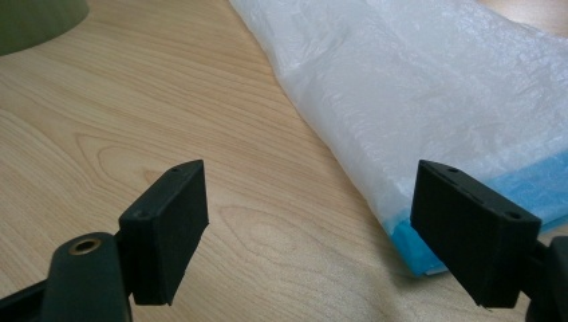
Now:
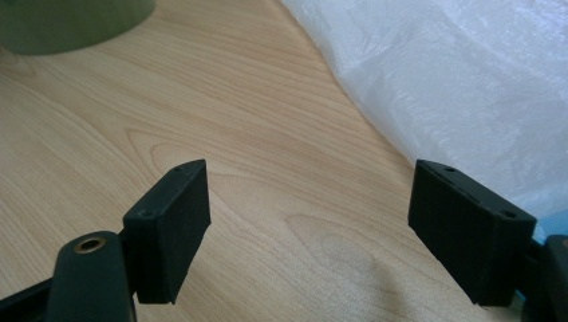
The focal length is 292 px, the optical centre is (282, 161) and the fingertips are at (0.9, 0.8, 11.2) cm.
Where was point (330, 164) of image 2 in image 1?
[264, 159]
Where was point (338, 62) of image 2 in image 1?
[280, 65]
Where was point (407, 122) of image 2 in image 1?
[332, 118]
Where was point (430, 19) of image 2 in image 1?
[365, 24]
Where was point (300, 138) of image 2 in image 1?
[240, 137]
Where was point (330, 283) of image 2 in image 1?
[253, 265]
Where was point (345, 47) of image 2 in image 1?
[287, 51]
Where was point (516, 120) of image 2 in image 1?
[427, 113]
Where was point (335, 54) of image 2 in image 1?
[278, 57]
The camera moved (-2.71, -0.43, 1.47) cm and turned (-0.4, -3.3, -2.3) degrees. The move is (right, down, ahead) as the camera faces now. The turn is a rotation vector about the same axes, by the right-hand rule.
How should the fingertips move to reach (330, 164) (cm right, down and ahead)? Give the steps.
Match in image 1: (264, 159)
Lens distortion: small
Without the rotation = (264, 159) rotated by (0.4, 3.3, 2.3) degrees = (281, 157)
Disparity in x = 281 - 330 = -49 px
Pixels from centre = 281 - 282 = -1 px
Depth = (focal length * move right - pixels from centre * move ahead) / disparity = (292 * (-2.71) - (-1) * 1.47) / (-49) = (-791.32 - (-1.47)) / (-49) = -789.85 / (-49) = 16.1 cm
Right of the camera = (x - centre x) * depth / focal length = (330 - 282) * 16.1 / 292 = 2.6 cm
Down from the camera = (y - centre y) * depth / focal length = (164 - 161) * 16.1 / 292 = 0.2 cm
Offset = (right, down, depth) - fingertips = (2.6, 0.2, 16.1) - (0.9, 0.8, 11.2) = (1.7, -0.6, 4.9) cm
Is that point where the fingertips would close? no
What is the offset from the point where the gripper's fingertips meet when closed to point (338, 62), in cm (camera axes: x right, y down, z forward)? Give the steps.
Match in image 1: (280, 65)
Lens distortion: small
Without the rotation = (280, 65) rotated by (0.4, 3.3, 2.3) degrees = (301, 63)
Disparity in x = 301 - 338 = -37 px
Pixels from centre = 301 - 282 = 19 px
Depth = (focal length * move right - pixels from centre * move ahead) / disparity = (292 * (-2.71) - 19 * 1.47) / (-37) = (-791.32 - 27.93) / (-37) = -819.25 / (-37) = 22.1 cm
Right of the camera = (x - centre x) * depth / focal length = (338 - 282) * 22.1 / 292 = 4.2 cm
Down from the camera = (y - centre y) * depth / focal length = (62 - 161) * 22.1 / 292 = -7.5 cm
Offset = (right, down, depth) - fingertips = (4.2, -7.5, 22.1) - (0.9, 0.8, 11.2) = (3.3, -8.3, 10.9) cm
Is that point where the fingertips would close? no
